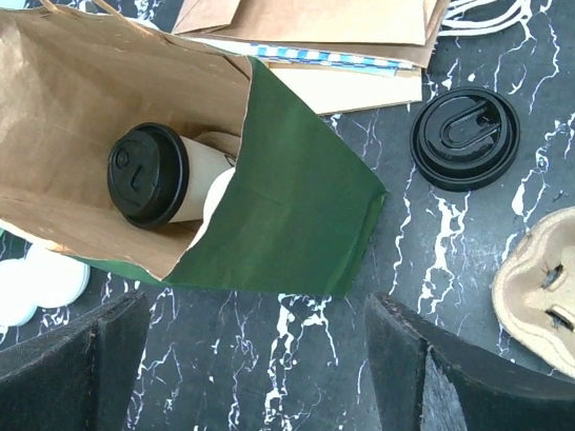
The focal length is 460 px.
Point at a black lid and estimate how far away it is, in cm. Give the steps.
Location: (467, 128)
Edges: (465, 87), (465, 190)
Size in the image = 190 - 87 = 103 px
Actual size ≈ 8.6 cm
Distance from the camera = focal length * actual size / size in the image = 460 * 8.6 / 103 = 38.4 cm
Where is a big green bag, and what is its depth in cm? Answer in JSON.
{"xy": [73, 75], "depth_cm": 34.6}
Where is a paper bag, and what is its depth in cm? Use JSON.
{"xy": [367, 22], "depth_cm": 40.4}
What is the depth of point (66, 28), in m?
0.290
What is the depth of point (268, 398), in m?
0.455
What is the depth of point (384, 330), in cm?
12.1
